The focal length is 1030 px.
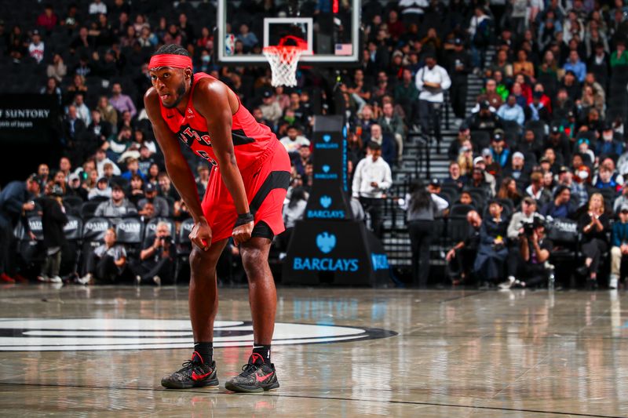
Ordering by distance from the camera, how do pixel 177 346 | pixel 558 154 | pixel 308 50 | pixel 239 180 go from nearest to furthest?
1. pixel 239 180
2. pixel 177 346
3. pixel 308 50
4. pixel 558 154

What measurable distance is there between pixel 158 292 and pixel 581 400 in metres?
9.44

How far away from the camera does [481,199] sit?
1683 cm

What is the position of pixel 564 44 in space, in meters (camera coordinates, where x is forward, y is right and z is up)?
(21.61, 5.25, 3.45)

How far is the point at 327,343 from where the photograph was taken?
7.18 m

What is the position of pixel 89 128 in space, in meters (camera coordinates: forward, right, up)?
(21.30, -4.64, 1.67)

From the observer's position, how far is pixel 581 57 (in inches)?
835

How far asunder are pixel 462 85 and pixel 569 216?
609 centimetres

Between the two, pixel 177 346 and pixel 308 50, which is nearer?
pixel 177 346

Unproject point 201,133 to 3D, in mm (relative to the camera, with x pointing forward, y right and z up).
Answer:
(5289, -577, 386)

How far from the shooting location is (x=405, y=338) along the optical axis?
7594 millimetres

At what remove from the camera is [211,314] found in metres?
5.52

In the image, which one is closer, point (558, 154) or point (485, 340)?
point (485, 340)

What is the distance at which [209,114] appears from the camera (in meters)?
5.14

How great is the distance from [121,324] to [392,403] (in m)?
4.59

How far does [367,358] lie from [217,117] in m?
1.98

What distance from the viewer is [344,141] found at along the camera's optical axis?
15453 mm

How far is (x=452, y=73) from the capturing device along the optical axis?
71.0ft

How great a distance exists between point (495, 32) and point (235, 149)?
18641mm

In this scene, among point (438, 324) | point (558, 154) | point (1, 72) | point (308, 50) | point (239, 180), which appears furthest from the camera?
point (1, 72)

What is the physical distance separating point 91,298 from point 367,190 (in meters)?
6.02

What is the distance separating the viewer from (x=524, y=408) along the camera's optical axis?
14.8 ft

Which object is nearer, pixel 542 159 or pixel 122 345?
pixel 122 345
